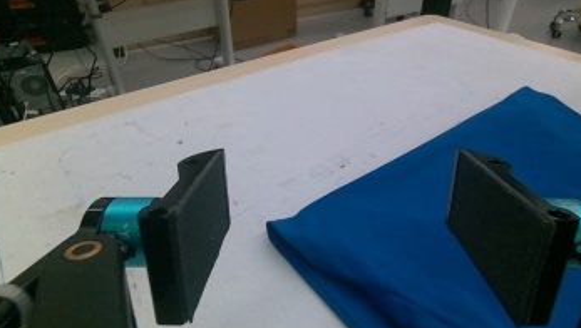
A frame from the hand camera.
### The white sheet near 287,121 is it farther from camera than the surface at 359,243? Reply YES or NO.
YES

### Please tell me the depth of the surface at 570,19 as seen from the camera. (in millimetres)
about 2615 millimetres

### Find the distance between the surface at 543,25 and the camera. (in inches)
about 105.7 inches

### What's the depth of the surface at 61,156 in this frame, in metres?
about 0.325 metres

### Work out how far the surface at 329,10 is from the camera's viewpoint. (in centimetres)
about 291.3 centimetres

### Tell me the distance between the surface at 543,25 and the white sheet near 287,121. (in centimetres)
about 318.4 centimetres

